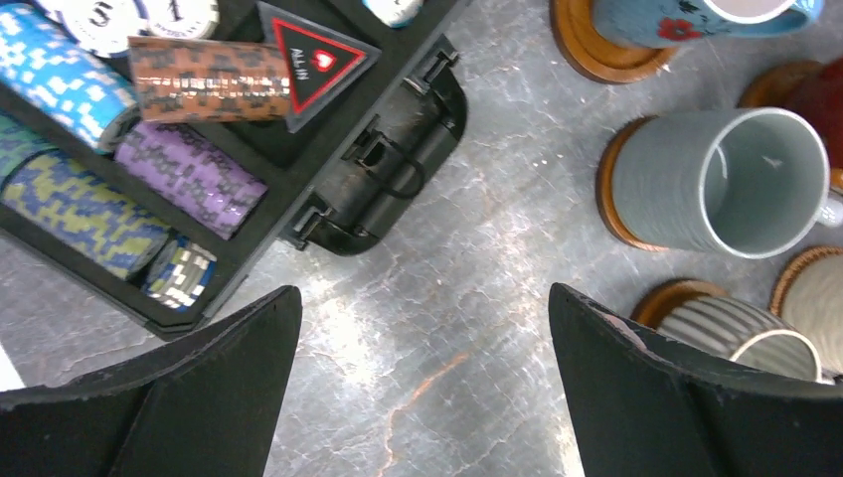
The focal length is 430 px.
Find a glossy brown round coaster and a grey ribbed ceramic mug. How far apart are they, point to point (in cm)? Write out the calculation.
Glossy brown round coaster: pixel (773, 84), depth ≈ 34.4 cm
Grey ribbed ceramic mug: pixel (721, 173), depth ≈ 33.7 cm
Gap across the image ≈ 8.7 cm
Depth gap = 34.4 − 33.7 = 0.7 cm
Distance = √(gap across the image² + depth gap²) = √(8.7² + 0.7²) = 8.7 cm
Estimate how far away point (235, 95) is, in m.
0.213
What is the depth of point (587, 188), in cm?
34.0
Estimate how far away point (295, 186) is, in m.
0.251
